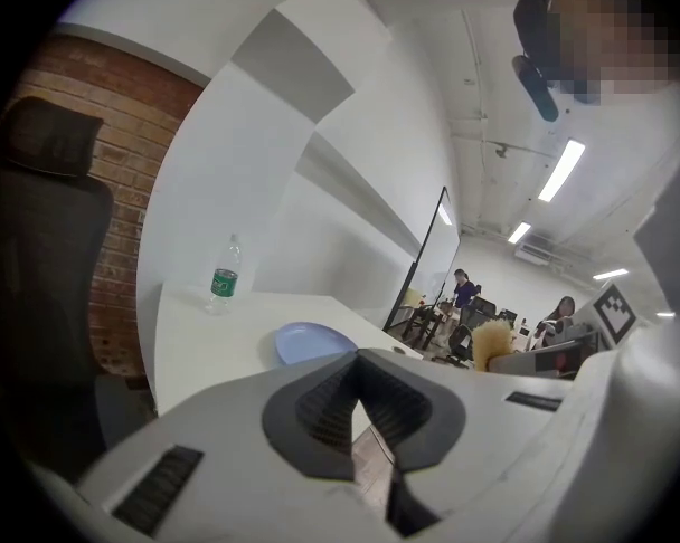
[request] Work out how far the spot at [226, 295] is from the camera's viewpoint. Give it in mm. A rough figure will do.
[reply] Measured from the camera, the spot at [226, 295] is 411 millimeters away.
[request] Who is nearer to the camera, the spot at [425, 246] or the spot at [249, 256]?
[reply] Of the spot at [425, 246] and the spot at [249, 256], the shallower in depth is the spot at [249, 256].
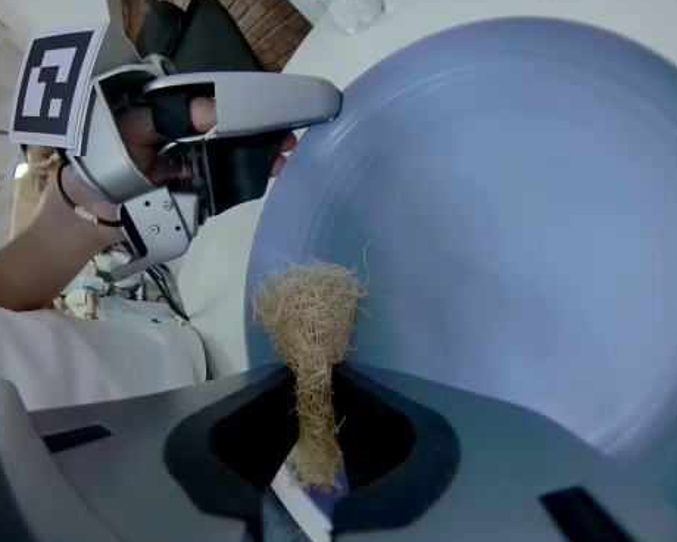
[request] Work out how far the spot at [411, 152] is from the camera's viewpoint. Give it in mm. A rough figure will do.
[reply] Measured from the camera, the spot at [411, 152] is 116 millimeters away.
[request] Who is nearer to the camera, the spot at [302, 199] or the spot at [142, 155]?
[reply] Of the spot at [302, 199] and the spot at [142, 155], the shallower in depth is the spot at [142, 155].
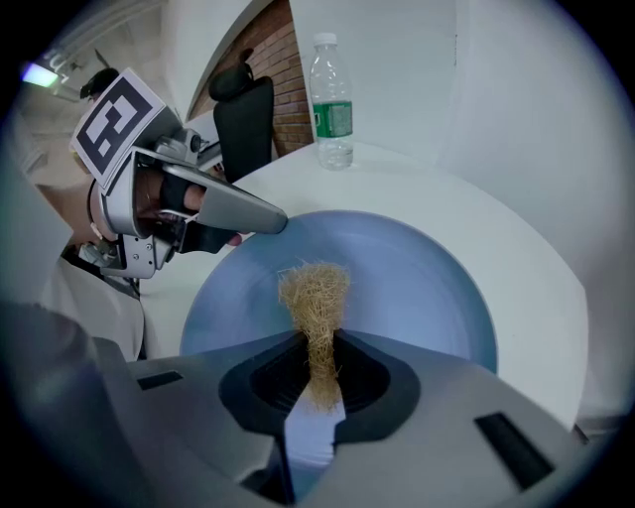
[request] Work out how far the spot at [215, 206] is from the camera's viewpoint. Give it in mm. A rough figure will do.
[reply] Measured from the camera, the spot at [215, 206] is 91 millimeters away.
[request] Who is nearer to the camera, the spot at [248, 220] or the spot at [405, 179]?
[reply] Of the spot at [248, 220] and the spot at [405, 179], the shallower in depth is the spot at [248, 220].
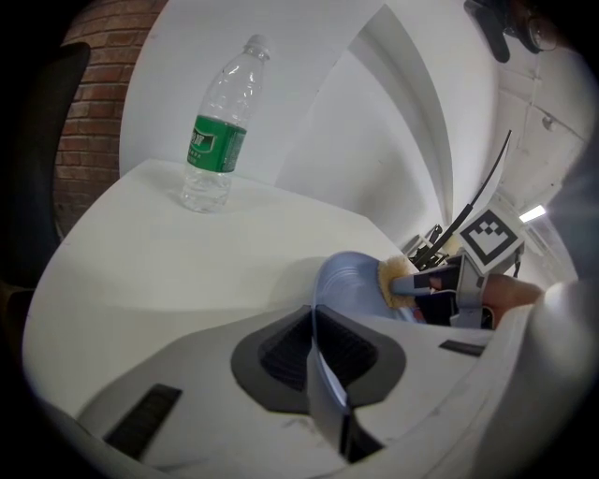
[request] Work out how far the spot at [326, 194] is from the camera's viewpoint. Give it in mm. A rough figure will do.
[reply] Measured from the camera, the spot at [326, 194] is 745 millimeters away.
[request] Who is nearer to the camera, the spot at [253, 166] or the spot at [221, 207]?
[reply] Of the spot at [253, 166] and the spot at [221, 207], the shallower in depth is the spot at [221, 207].
